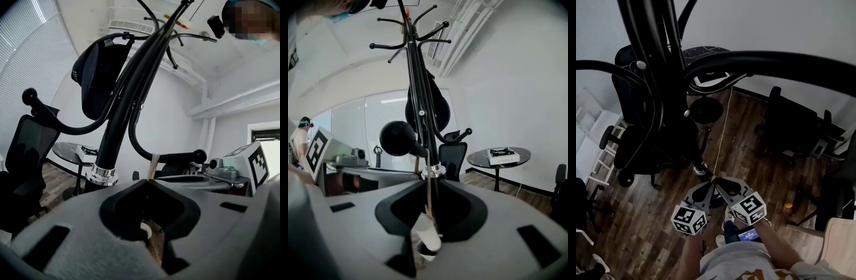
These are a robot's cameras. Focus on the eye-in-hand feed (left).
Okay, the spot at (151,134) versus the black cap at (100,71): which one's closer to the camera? black cap at (100,71)
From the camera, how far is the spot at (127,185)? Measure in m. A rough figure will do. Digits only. 0.1
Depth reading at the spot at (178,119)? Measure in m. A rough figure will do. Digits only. 1.7
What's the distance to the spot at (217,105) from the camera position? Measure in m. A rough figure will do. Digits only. 1.0
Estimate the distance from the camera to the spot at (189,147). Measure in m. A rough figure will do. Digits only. 1.7
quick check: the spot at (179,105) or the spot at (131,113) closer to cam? spot at (131,113)
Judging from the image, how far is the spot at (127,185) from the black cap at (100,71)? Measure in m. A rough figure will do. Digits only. 0.3
